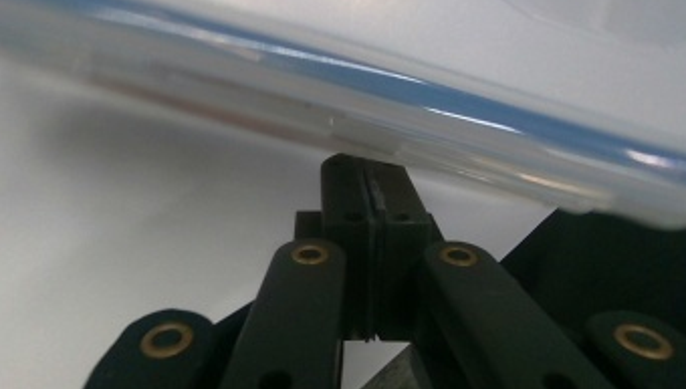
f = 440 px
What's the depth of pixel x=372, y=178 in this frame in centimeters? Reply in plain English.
Measured from the camera, pixel x=372, y=178 is 11.2 centimeters away.

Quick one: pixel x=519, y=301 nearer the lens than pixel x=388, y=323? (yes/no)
yes

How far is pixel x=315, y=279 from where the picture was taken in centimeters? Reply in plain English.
Relative to the camera, pixel x=315, y=279 sits at a depth of 7.4 centimeters.

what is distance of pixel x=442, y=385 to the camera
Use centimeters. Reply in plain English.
Looking through the camera, pixel x=442, y=385 is about 7.5 centimeters away.

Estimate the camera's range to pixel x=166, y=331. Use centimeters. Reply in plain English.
The picture puts pixel x=166, y=331 at a depth of 6.3 centimeters.

